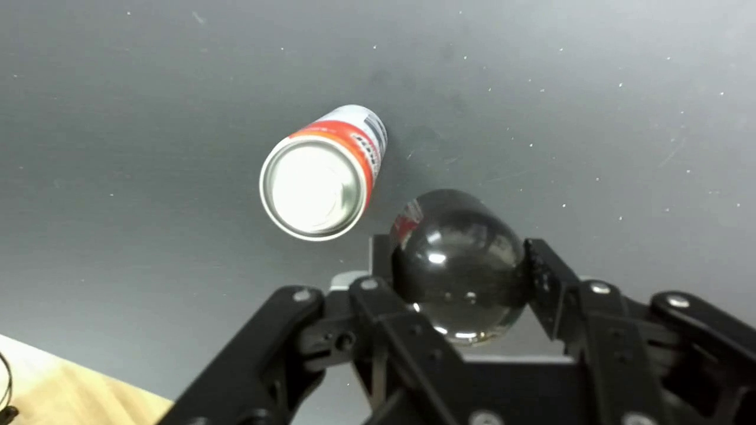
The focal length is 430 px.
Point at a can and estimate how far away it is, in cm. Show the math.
Location: (325, 172)
Endpoints: (302, 128), (356, 222)
Apparent size = √((356 − 302)² + (222 − 128)²) = 108 px
Physical size ≈ 4.9 cm
Depth = focal length × physical size / apparent size = 430 × 4.9 / 108 = 19.5 cm
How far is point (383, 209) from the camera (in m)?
0.358
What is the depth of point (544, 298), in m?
0.145
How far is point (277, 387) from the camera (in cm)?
9.5
